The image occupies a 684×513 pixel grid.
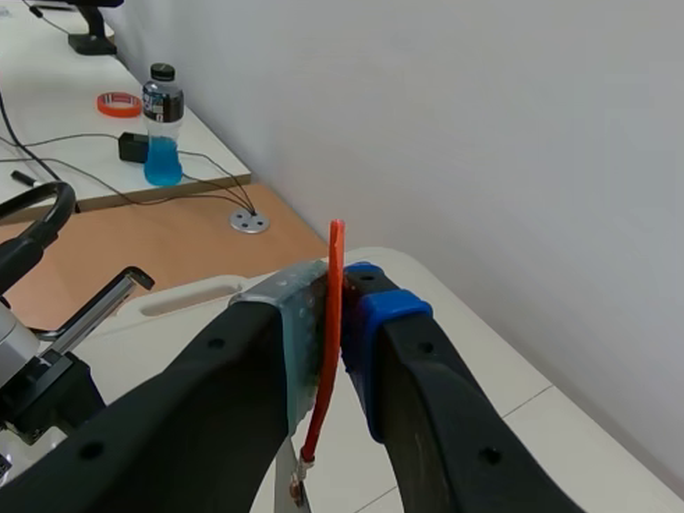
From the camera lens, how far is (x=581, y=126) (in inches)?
23.35

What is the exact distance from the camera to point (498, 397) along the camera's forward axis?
0.533 m

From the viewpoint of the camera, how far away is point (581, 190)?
24.06 inches

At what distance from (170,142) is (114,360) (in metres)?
0.656

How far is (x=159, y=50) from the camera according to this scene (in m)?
1.434

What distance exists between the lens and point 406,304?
10.3 cm

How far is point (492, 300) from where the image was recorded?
0.758m

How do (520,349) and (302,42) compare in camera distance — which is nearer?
(520,349)

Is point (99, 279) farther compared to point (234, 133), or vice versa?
point (234, 133)

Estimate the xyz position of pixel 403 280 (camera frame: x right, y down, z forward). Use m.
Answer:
(0.074, 0.029, 0.650)

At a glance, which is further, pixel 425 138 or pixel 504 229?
pixel 425 138

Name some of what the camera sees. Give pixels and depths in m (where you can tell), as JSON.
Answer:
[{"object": "orange tape roll", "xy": [116, 102], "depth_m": 1.283}, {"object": "thin orange handle", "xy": [333, 343]}]

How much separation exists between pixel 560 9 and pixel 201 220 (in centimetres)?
70.1

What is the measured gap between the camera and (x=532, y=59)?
620 millimetres

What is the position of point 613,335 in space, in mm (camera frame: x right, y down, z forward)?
(323, 94, 620)

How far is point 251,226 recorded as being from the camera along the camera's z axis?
1.040 m

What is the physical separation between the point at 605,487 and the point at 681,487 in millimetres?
205

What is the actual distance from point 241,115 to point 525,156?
27.75 inches
